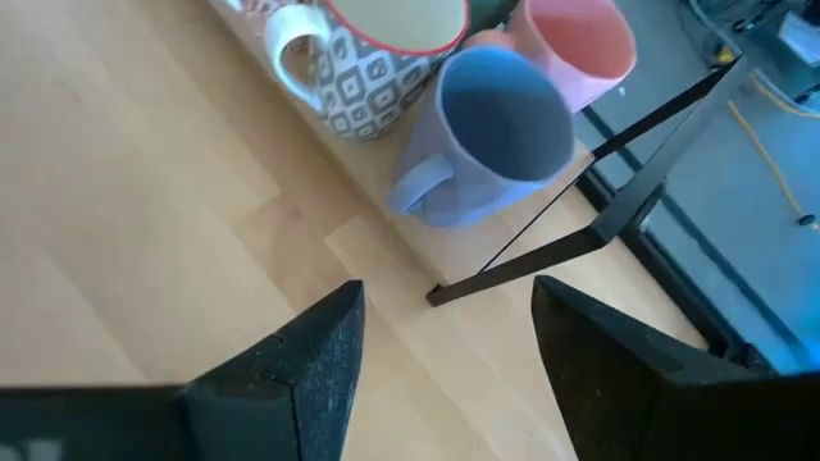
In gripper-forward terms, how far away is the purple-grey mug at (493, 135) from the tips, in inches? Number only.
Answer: 7.5
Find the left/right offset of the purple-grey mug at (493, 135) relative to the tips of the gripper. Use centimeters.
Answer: right 4.4
